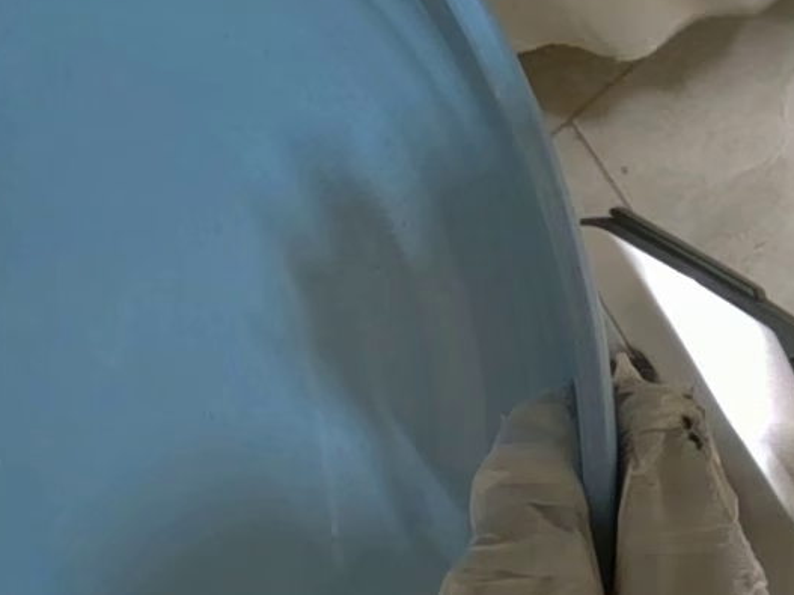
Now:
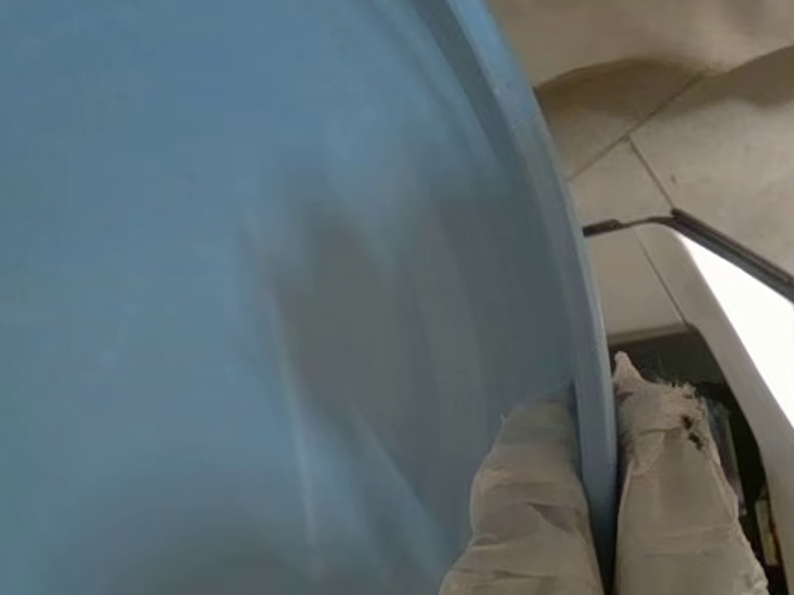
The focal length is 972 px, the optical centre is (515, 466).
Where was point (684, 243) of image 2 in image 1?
[626, 249]
